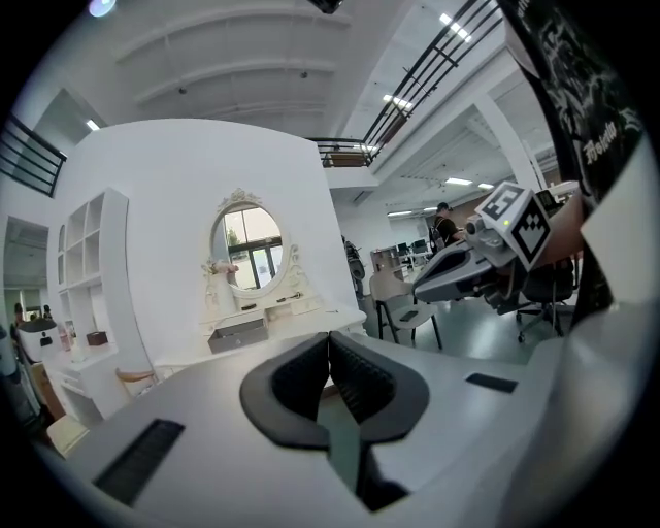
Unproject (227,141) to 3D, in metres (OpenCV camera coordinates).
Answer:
(-0.784, -0.917, 0.898)

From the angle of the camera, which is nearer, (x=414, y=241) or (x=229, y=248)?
(x=229, y=248)

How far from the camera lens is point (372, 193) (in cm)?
364.6

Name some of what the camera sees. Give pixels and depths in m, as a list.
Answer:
- box (239,335): 0.515 m

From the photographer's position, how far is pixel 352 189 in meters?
3.09

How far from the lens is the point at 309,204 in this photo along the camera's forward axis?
1.06 metres

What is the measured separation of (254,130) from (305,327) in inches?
58.75

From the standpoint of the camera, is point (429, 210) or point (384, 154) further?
point (429, 210)

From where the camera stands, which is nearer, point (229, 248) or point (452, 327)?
point (229, 248)

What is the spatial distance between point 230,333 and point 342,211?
399.8 cm

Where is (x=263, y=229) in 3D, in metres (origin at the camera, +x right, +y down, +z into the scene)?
(-0.426, -0.200, 0.959)

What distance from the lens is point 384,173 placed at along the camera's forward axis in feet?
9.63

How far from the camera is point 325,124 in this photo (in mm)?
3161

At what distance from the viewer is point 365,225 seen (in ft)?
14.19

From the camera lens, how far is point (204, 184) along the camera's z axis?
827mm

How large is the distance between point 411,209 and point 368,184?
235.9cm

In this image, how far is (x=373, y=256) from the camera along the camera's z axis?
425.0 centimetres

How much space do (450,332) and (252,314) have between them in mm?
1944
